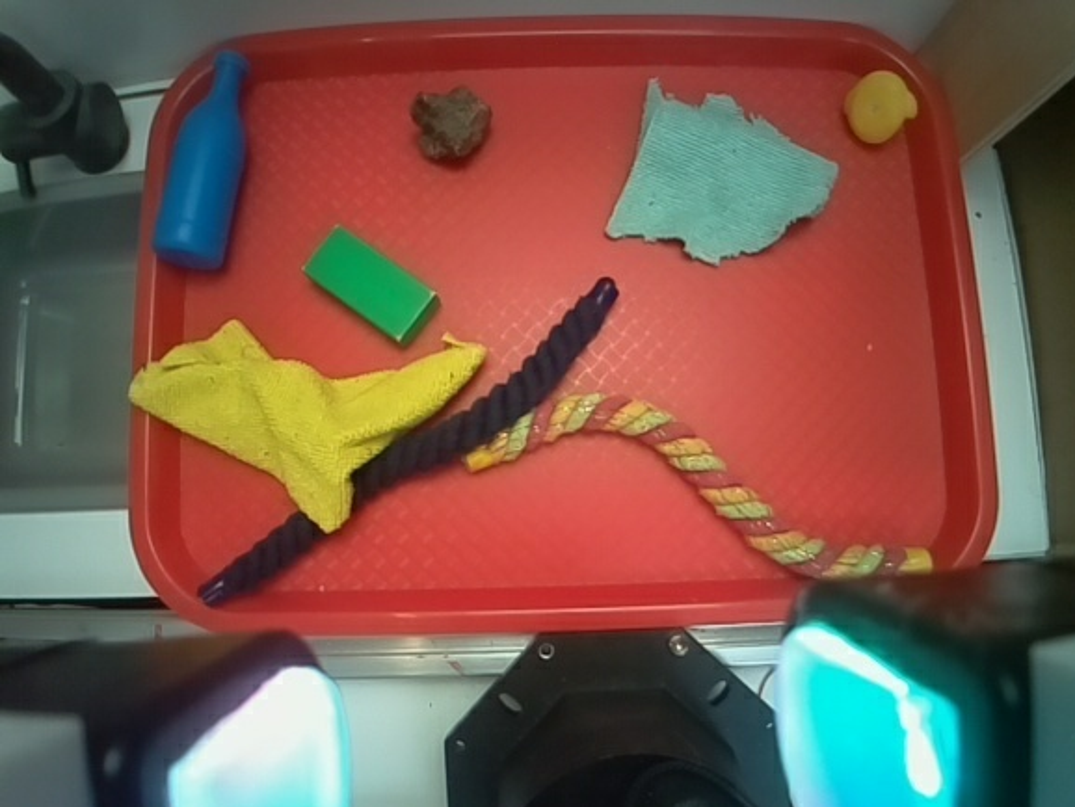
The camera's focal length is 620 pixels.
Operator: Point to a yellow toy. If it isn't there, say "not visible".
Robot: (882, 106)
